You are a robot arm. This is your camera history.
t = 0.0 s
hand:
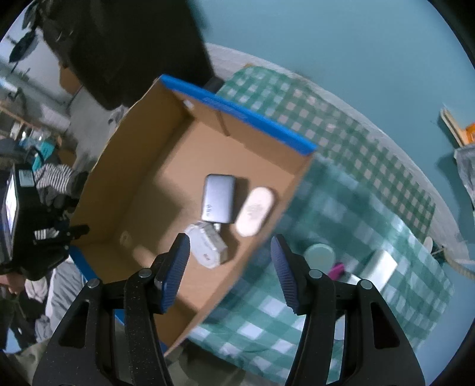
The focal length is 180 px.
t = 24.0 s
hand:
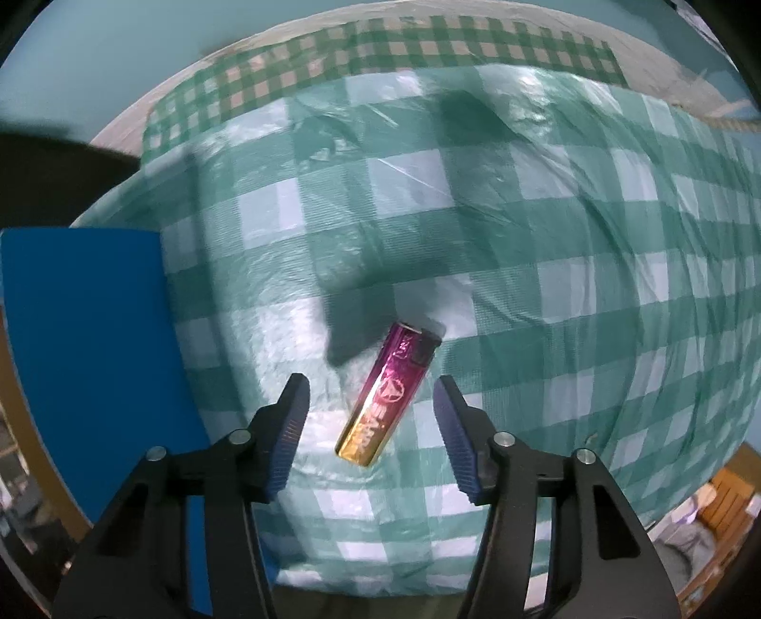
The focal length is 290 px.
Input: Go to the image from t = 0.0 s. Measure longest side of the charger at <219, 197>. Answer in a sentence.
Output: My estimate is 2.6 inches.
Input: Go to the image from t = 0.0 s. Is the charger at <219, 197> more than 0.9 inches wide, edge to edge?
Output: yes
